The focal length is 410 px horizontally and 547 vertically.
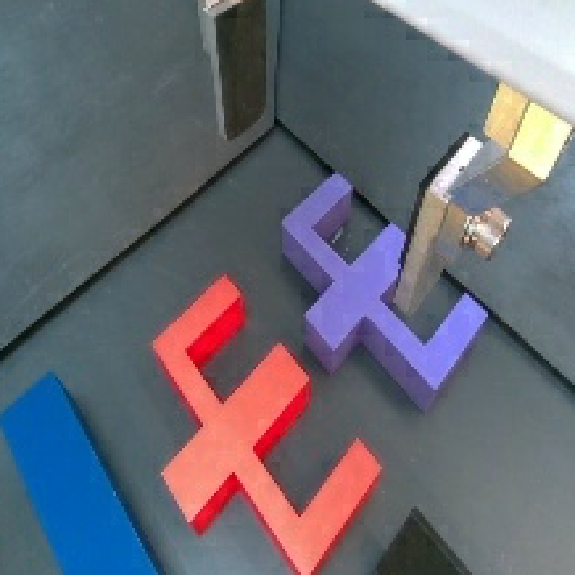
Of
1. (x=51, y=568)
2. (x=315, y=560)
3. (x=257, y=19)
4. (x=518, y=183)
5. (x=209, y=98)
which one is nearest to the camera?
(x=518, y=183)

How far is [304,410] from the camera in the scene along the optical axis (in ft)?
0.985

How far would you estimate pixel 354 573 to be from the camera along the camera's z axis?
0.255m

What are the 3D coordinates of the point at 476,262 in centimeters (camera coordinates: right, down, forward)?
(15.2, -1.5, 33.0)

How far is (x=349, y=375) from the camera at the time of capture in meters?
0.312

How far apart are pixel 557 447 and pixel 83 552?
30.7 centimetres

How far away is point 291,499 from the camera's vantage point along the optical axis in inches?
10.78

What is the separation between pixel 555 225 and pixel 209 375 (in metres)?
0.268

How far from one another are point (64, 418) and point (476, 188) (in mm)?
259

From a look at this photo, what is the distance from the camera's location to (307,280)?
0.351 meters

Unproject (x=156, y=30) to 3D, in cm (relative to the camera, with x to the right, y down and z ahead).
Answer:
(-11.5, -17.0, 35.9)

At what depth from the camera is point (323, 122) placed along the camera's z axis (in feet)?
1.319

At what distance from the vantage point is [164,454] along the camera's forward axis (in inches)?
11.36

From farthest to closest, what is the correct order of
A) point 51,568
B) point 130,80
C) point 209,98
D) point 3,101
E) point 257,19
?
point 209,98, point 130,80, point 3,101, point 51,568, point 257,19

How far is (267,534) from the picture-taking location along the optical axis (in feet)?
0.870

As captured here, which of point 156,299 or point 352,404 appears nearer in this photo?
point 352,404

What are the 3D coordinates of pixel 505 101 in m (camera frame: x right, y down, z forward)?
(0.054, -0.034, 0.100)

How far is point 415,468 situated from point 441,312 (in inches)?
3.99

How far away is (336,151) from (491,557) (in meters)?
0.277

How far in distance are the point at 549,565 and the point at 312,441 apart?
0.515 ft

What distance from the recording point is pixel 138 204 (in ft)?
1.197

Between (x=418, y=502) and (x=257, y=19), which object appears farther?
(x=418, y=502)

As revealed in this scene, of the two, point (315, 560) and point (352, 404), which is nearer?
point (315, 560)
